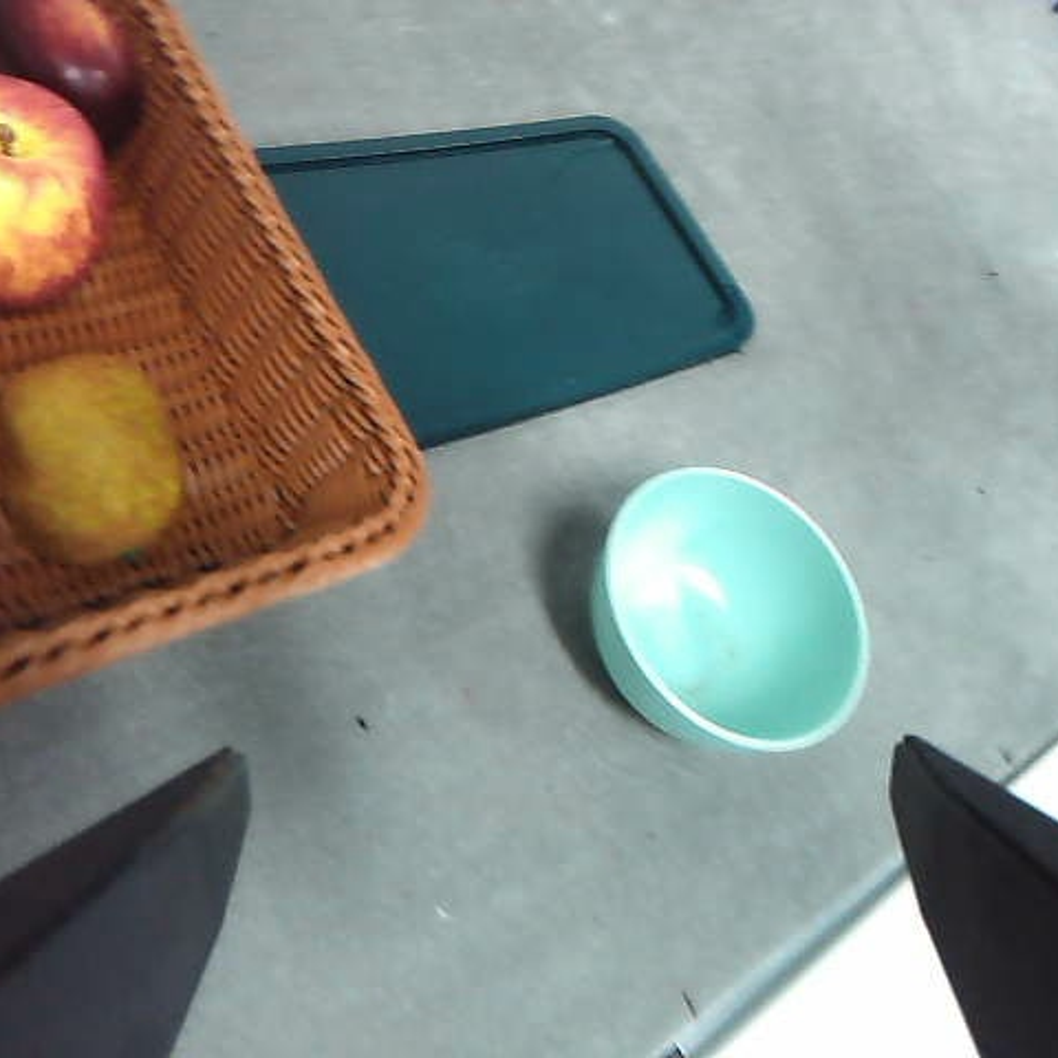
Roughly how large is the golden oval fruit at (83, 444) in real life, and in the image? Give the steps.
Physical size ≈ 6.6 cm
Edges: (58, 359), (117, 557)
Size in the image = sqrt((117 - 58)^2 + (557 - 359)^2) = 207 px
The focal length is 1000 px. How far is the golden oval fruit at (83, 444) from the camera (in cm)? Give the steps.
Depth = focal length * physical size / size in the image = 1000 * 6.6 / 207 = 31.9 cm
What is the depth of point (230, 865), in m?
0.118
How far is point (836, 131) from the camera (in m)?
0.697
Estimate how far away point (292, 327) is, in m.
0.374
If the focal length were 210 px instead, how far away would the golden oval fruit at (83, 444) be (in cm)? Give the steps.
Depth = focal length * physical size / size in the image = 210 * 6.6 / 207 = 6.7 cm
